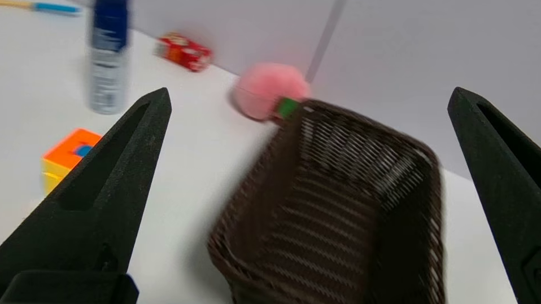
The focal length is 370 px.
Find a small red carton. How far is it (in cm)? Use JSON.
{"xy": [177, 48], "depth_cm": 65.5}
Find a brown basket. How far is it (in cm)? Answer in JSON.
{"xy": [325, 243], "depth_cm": 43.8}
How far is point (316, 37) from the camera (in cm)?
61.2
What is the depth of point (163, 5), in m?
0.678
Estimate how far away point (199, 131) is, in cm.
54.5
